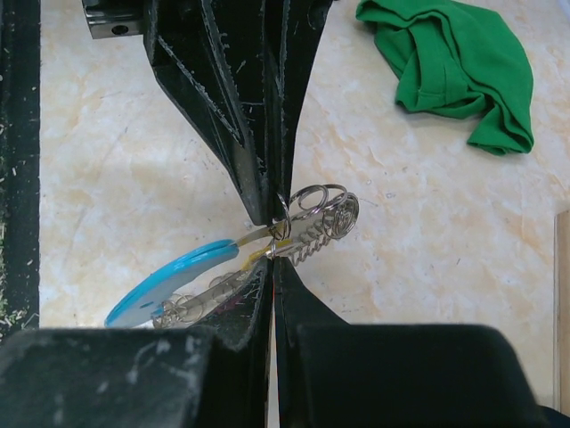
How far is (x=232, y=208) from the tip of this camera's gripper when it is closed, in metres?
0.169

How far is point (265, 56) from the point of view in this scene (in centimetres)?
10.7

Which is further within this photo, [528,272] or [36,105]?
[528,272]

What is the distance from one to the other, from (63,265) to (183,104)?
198 mm

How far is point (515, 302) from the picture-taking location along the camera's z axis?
33.4 centimetres

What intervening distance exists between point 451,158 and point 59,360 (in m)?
0.412

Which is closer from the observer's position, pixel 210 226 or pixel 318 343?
pixel 318 343

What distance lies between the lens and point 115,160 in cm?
30.4

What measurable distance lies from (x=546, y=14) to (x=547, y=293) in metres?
0.435

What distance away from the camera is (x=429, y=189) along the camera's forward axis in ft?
1.184

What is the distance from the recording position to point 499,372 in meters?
0.032

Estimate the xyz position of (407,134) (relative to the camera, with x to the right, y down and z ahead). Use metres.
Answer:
(0.134, -0.090, 0.381)

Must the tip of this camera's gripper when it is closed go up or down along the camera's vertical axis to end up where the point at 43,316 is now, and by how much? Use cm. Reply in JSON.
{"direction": "down", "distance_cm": 5.3}

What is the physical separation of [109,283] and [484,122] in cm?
40.2

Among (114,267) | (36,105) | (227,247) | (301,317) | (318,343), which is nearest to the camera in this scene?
(318,343)

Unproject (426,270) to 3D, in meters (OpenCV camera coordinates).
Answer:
(0.133, 0.050, 0.327)

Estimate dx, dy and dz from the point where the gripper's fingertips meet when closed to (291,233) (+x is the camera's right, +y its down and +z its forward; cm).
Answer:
(0.7, -1.3, 0.9)

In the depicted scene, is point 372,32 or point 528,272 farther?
point 372,32

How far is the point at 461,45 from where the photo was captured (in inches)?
14.54

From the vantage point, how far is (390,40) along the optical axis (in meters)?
0.396

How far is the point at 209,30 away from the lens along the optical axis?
91 millimetres

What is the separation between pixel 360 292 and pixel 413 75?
0.786 feet

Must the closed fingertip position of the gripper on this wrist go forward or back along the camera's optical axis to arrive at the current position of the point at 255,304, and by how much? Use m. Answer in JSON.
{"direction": "back", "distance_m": 0.056}

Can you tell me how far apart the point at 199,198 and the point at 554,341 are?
0.358m

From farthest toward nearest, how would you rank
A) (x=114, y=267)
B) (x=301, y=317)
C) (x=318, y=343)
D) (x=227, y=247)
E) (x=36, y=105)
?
(x=36, y=105) > (x=114, y=267) > (x=227, y=247) > (x=301, y=317) > (x=318, y=343)

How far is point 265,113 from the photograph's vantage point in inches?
4.48

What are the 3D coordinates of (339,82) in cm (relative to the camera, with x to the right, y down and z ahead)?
(6.1, -14.9, 38.7)
